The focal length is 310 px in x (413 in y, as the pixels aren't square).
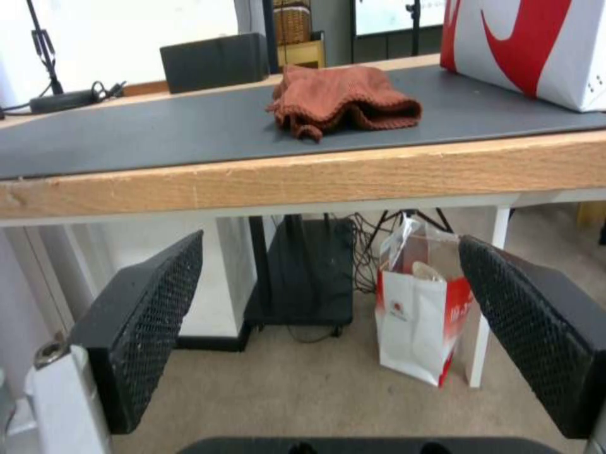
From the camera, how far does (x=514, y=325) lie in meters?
0.094

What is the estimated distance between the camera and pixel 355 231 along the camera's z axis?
155.5 centimetres

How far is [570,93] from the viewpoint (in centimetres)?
20.5

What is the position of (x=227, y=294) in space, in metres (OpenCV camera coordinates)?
(-0.272, 0.177, 1.100)

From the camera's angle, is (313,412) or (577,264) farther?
(577,264)

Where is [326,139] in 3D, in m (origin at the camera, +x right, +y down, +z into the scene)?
(0.016, -0.048, 0.222)

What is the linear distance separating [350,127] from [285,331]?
1034 millimetres

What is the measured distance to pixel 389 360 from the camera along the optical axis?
1.022 meters

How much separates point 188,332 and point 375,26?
1906mm

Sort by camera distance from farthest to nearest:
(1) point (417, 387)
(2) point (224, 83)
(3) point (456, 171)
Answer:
(1) point (417, 387), (2) point (224, 83), (3) point (456, 171)

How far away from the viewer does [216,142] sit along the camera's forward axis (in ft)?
0.841

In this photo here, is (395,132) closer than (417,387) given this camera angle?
Yes

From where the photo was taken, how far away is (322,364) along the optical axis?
3.494ft

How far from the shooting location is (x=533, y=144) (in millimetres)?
174

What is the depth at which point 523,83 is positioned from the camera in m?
0.250

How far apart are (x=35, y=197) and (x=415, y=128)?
29.0 centimetres

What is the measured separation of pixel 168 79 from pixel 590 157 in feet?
2.442
